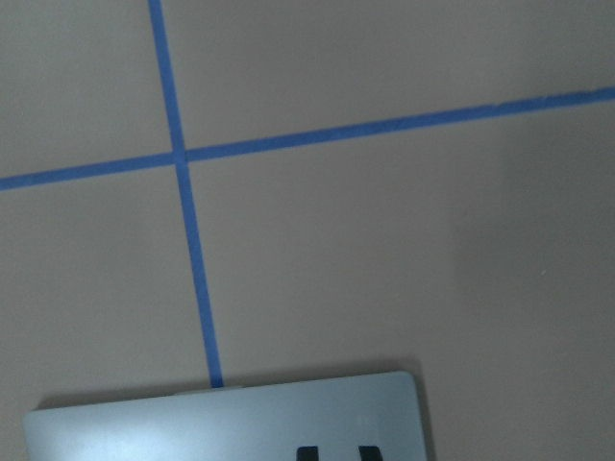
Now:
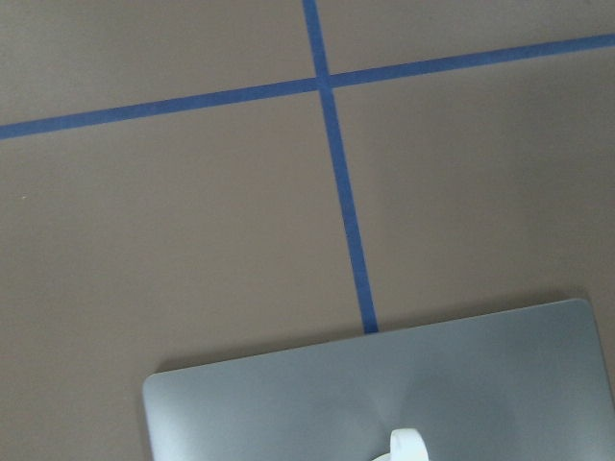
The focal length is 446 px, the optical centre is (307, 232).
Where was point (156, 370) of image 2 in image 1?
[34, 407]
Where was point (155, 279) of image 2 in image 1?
[35, 331]
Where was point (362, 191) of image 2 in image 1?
[213, 261]
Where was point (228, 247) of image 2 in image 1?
[95, 306]
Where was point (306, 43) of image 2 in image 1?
[163, 118]
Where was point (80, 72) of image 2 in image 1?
out of view
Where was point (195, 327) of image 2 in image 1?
[69, 373]
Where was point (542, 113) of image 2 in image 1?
[387, 190]
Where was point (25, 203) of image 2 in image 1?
out of view
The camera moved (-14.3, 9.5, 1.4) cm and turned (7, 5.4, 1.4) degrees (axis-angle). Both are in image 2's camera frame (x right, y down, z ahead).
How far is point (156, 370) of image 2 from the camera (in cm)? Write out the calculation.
In image 1: (34, 407)
Lens distortion: small
Without the rotation = (34, 407) rotated by (-7, -5.4, -1.4) degrees = (-42, 497)
Shift in x = -42 - 156 = -198 px
Pixels from centre = -42 - 307 = -349 px
Depth = (focal length · move right - pixels from centre · move ahead) / shift = (446 · (-14.3) - (-349) · 1.4) / (-198) = (-6377.8 - (-488.6)) / (-198) = -5889.2 / (-198) = 29.7 cm
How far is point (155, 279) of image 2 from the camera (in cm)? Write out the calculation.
In image 1: (35, 331)
Lens distortion: small
Without the rotation = (35, 331) rotated by (-7, -5.4, -1.4) degrees = (-35, 407)
Shift in x = -35 - 155 = -190 px
Pixels from centre = -35 - 307 = -342 px
Depth = (focal length · move right - pixels from centre · move ahead) / shift = (446 · (-14.3) - (-342) · 1.4) / (-190) = (-6377.8 - (-478.8)) / (-190) = -5899 / (-190) = 31.0 cm
